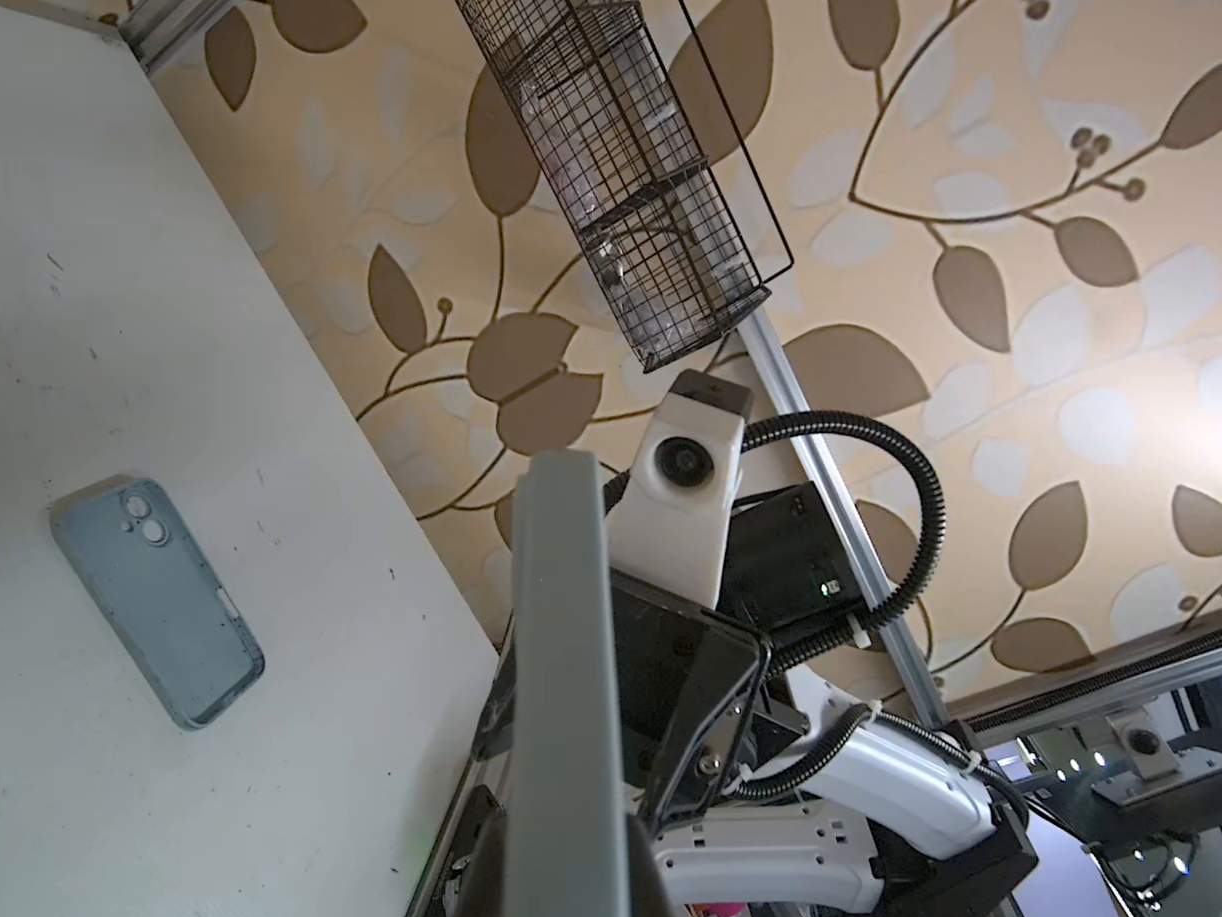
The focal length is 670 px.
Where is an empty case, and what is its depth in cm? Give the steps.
Pixel: (158, 598)
Edge pixels: (91, 486), (230, 705)
Span in pixels = √((230 - 91)² + (705 - 486)²) = 259 px
True span ≈ 15.7 cm
Depth = focal length × true span / span in pixels = 670 × 15.7 / 259 = 40.6 cm
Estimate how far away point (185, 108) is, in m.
0.71
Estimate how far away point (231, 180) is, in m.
0.73
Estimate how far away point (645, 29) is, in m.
0.57
